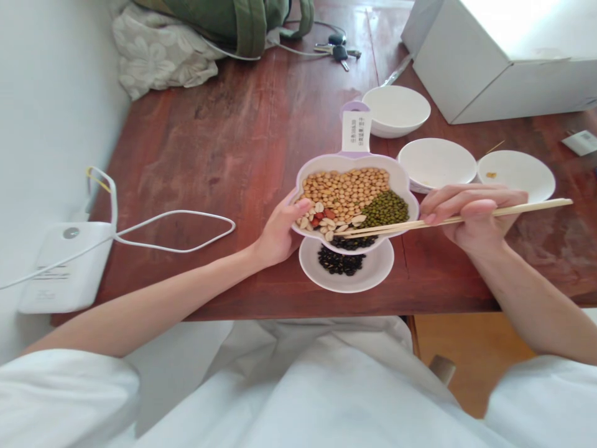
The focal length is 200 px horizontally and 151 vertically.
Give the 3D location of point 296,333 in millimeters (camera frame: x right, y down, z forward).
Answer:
(-2, 274, 384)

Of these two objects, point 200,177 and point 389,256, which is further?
point 200,177

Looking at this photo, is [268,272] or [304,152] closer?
[268,272]

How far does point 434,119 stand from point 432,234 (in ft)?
1.013

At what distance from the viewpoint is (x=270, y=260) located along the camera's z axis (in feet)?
0.789

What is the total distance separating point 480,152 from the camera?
330 mm

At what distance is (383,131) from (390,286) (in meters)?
0.328

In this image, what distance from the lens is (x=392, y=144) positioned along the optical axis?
13.81 inches

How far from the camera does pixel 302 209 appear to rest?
0.637 feet

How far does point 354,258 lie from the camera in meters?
0.284

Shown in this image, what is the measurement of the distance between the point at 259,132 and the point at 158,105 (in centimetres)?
20.2

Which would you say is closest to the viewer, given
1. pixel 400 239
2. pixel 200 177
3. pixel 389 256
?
pixel 389 256

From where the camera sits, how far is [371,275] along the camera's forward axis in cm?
25.0

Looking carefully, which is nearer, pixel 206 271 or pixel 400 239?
pixel 206 271

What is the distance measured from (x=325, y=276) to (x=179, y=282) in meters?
0.173

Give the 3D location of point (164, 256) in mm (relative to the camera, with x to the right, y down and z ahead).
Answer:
(-194, 63, 317)

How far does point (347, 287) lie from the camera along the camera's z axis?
245 mm

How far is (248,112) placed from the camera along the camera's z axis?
38.3cm

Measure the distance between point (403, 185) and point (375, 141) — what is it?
0.717 ft

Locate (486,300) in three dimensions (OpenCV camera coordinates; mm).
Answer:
(279, 151, 264)

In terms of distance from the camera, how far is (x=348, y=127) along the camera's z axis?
0.618 ft

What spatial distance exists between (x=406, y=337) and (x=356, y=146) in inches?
19.96

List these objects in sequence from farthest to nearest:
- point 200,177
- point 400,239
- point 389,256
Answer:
point 200,177
point 400,239
point 389,256
